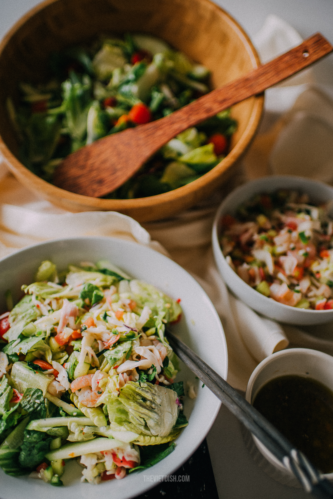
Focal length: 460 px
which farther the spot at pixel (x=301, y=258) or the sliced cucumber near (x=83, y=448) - the spot at pixel (x=301, y=258)
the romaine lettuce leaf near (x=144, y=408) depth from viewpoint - 36.2 cm
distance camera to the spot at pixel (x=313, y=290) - 46.1 cm
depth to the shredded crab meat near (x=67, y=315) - 40.3 cm
